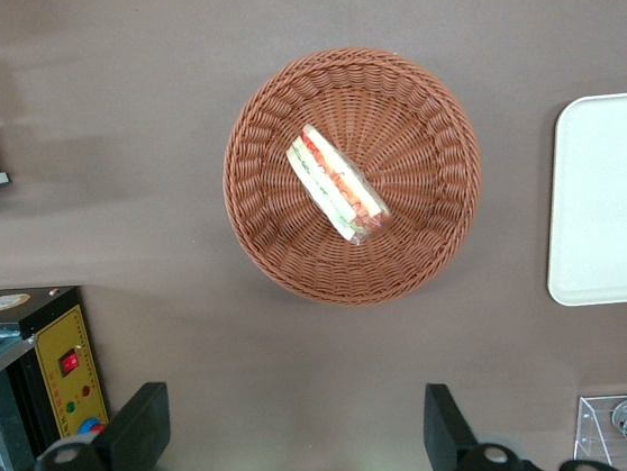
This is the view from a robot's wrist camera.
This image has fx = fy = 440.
| basket in frame | Yes. |
| camera-to-sandwich distance | 45 cm. |
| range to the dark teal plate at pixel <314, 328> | Not in frame. |
| more remote of the point at <500, 52> and the point at <346, 355> | The point at <346, 355>. |
| straight-line distance the point at <606, 69> to the point at <439, 432> | 55 cm. |
